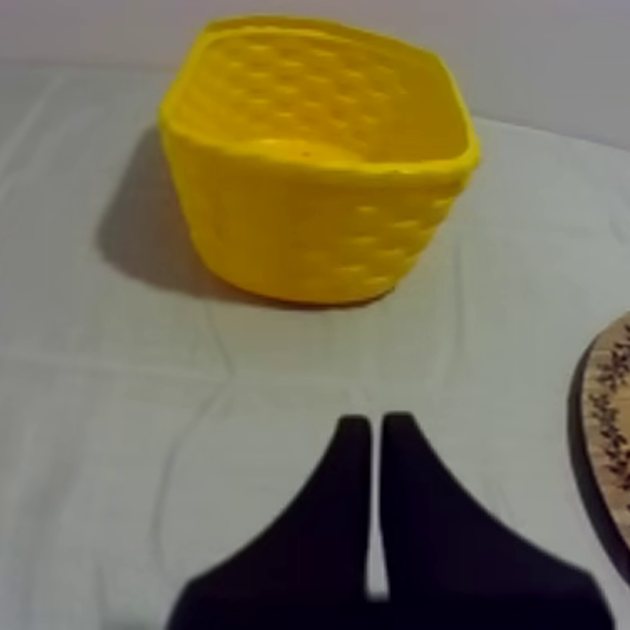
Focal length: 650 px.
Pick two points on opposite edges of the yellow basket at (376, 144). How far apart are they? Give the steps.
Actual size ≈ 17.1 cm
Edges: (160, 122), (453, 200)
Size in pixels = √((453 − 160)² + (200 − 122)²) = 303 px
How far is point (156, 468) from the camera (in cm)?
30.5
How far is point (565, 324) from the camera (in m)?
0.459
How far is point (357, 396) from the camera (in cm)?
37.0
